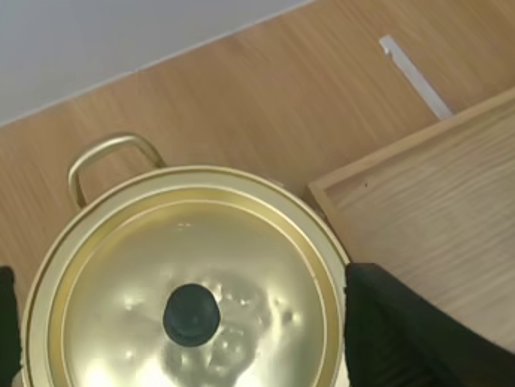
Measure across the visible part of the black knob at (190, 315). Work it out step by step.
Physical size ≈ 2.6 cm
Edges: (163, 315), (220, 315)
Size in pixels = 220 - 163 = 57 px
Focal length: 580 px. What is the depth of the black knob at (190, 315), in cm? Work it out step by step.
Depth = focal length · physical size / size in pixels = 580 · 2.6 / 57 = 26.5 cm
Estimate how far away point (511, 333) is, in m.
0.354
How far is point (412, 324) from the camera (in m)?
0.084
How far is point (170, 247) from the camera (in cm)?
31.3
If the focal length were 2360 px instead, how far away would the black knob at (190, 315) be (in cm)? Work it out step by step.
Depth = focal length · physical size / size in pixels = 2360 · 2.6 / 57 = 107.6 cm
